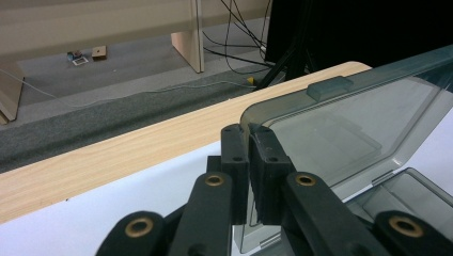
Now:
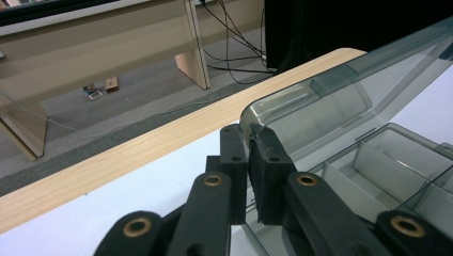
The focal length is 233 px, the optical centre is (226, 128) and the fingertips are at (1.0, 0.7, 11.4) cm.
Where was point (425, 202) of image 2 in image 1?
out of view
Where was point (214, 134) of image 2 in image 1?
[215, 145]
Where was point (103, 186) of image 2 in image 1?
[87, 191]
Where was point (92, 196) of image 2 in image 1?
[74, 203]
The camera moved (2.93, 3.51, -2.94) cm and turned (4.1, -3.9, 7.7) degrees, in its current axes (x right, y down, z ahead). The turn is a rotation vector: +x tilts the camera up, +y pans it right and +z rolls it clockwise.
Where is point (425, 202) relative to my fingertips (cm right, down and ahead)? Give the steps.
Same point in image 1: out of view, so can't triangulate
Depth by eye: about 19.8 cm
Right of the camera: about 17.2 cm
Down from the camera: about 6.4 cm
Offset = (right, down, depth) - fingertips = (17.2, 6.4, 19.8) - (1.0, 0.7, 11.4) = (16.2, 5.7, 8.4) cm
Would the fingertips close on that exact spot? no
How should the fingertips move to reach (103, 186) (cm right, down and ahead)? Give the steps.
Same point in image 1: (87, 191)
Lens distortion: small
Without the rotation = (87, 191) rotated by (-4.1, 3.9, -7.7) degrees = (115, 224)
Disparity in y = 224 - 186 = 38 px
Pixels from centre = 224 - 128 = 96 px
Depth = (focal length * move down - pixels from centre * move ahead) / disparity = (233 * 3.51 - 96 * (-2.94)) / 38 = (817.83 - (-282.24)) / 38 = 1100.07 / 38 = 28.9 cm
Right of the camera = (x - centre x) * depth / focal length = (103 - 226) * 28.9 / 233 = -15.3 cm
Down from the camera = (y - centre y) * depth / focal length = (186 - 128) * 28.9 / 233 = 7.2 cm
Offset = (right, down, depth) - fingertips = (-15.3, 7.2, 28.9) - (1.0, 0.7, 11.4) = (-16.3, 6.5, 17.5) cm
Would the fingertips close on that exact spot? no
